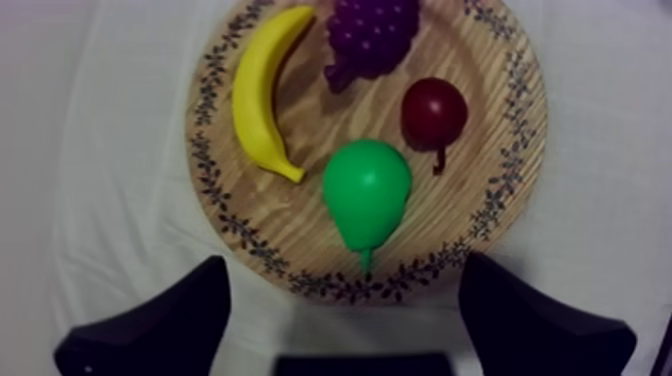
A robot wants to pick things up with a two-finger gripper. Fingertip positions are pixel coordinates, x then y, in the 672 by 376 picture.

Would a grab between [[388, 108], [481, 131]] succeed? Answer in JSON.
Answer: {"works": true}

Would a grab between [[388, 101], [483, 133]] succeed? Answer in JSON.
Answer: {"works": true}

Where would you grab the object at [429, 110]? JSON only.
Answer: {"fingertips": [[390, 124], [479, 111]]}

